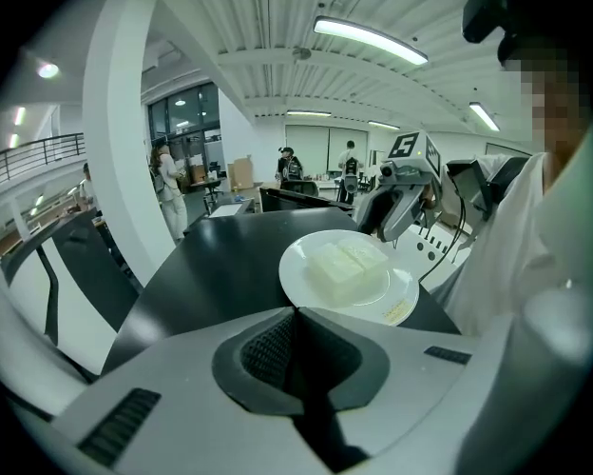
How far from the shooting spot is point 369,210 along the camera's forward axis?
0.877ft

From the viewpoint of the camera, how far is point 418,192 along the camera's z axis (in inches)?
7.94

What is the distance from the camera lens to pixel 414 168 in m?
0.209

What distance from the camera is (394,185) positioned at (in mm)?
249

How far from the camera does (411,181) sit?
21.6cm

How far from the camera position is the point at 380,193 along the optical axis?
0.875ft
